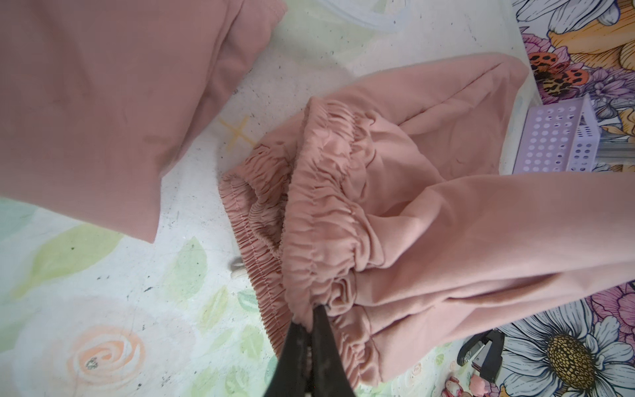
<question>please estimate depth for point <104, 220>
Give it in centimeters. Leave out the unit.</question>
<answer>11.9</answer>
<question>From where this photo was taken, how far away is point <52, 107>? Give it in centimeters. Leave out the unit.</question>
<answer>10.2</answer>
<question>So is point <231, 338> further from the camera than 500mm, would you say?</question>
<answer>no</answer>
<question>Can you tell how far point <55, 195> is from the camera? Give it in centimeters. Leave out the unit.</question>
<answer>10.6</answer>
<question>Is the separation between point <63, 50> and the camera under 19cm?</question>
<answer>yes</answer>
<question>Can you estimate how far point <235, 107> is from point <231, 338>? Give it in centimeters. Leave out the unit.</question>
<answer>18.9</answer>
